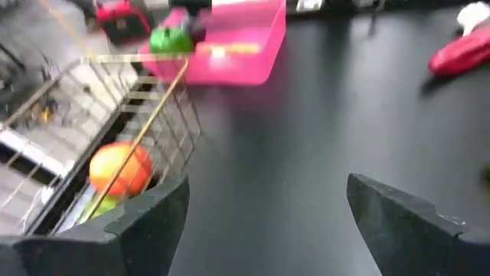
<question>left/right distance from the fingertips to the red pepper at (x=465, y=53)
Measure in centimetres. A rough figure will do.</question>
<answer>28 centimetres right</answer>
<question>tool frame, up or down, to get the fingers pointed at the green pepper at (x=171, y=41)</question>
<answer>up</answer>
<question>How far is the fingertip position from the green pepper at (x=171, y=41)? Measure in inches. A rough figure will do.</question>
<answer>approximately 17 inches</answer>
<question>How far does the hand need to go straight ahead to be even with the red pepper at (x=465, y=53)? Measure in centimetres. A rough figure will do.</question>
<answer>approximately 26 centimetres</answer>
